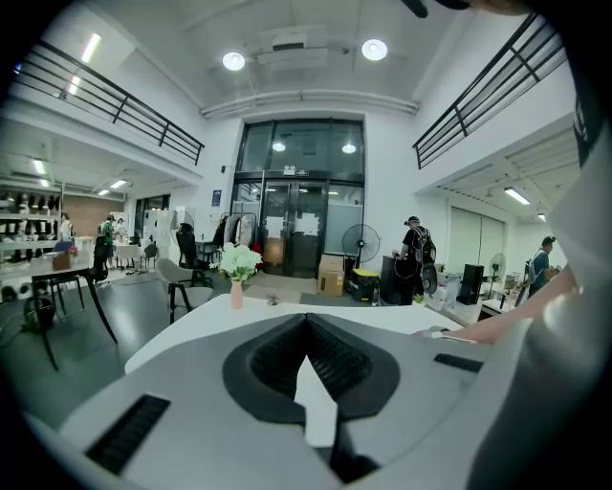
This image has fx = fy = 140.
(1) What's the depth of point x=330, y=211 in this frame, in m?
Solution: 4.162 meters
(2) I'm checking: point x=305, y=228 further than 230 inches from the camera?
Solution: nope
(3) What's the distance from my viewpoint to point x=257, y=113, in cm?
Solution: 390.8 centimeters
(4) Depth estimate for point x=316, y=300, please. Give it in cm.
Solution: 292.8 centimeters
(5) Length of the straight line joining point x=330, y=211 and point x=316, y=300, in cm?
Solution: 249.6 centimeters
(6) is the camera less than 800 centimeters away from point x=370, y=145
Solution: yep
